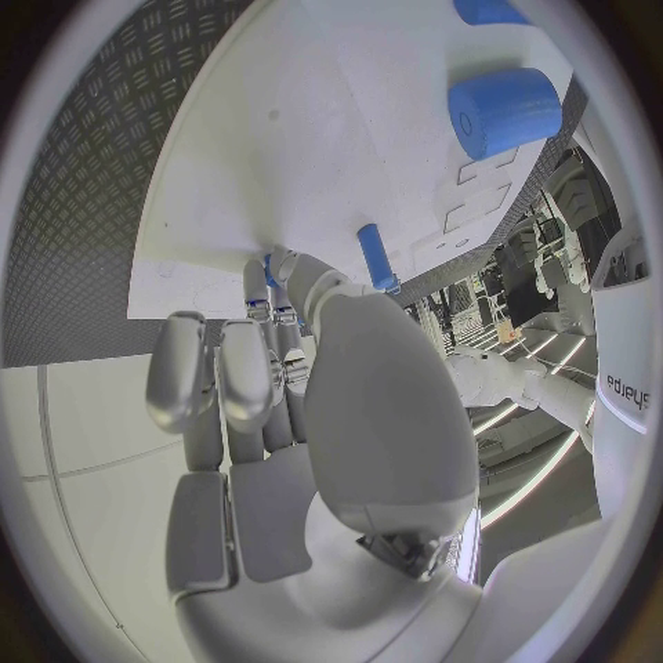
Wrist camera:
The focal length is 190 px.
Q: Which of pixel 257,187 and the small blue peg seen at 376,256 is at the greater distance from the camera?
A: The small blue peg seen at 376,256.
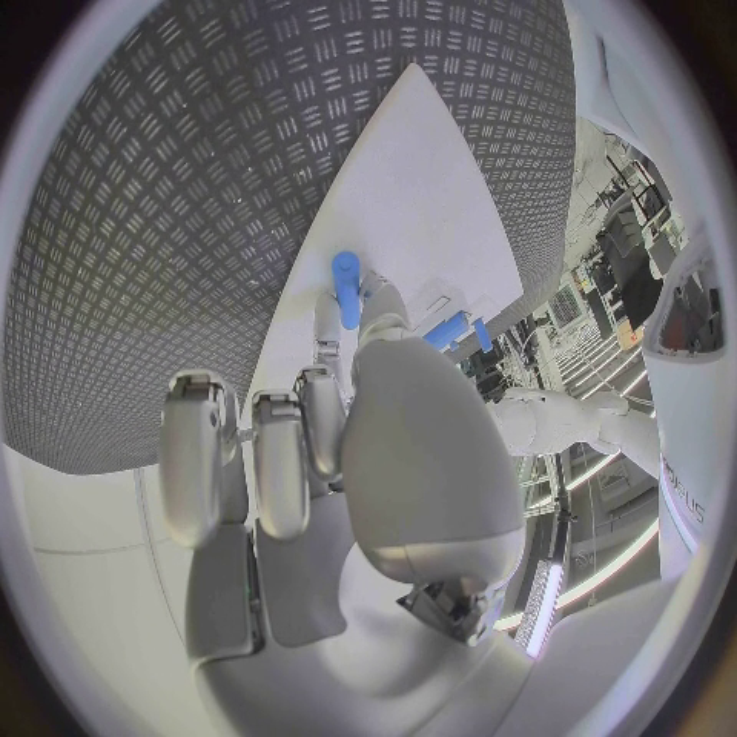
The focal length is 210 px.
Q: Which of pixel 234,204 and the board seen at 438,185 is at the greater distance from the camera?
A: The board seen at 438,185.
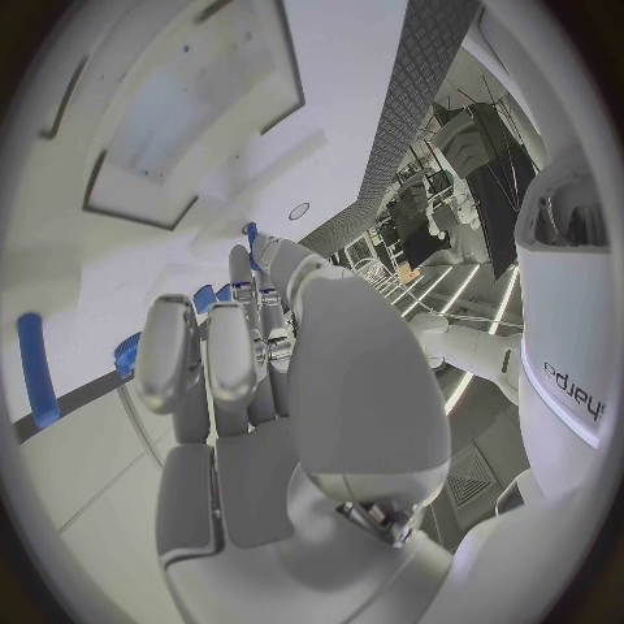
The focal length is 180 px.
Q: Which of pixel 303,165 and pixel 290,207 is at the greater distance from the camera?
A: Pixel 290,207.
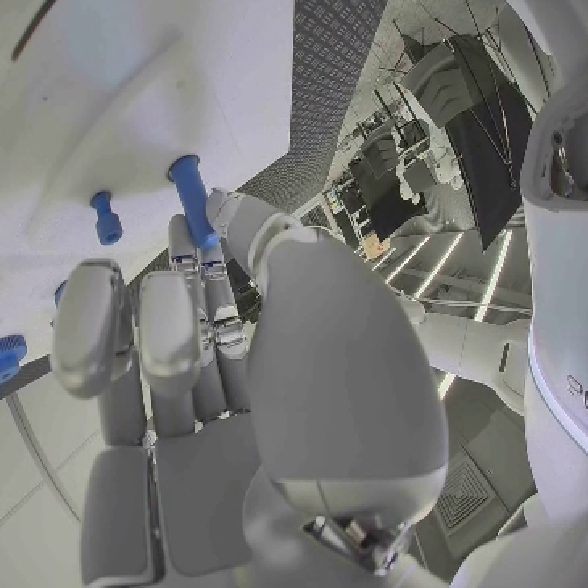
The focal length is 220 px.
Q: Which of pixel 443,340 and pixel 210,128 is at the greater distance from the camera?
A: Pixel 443,340.
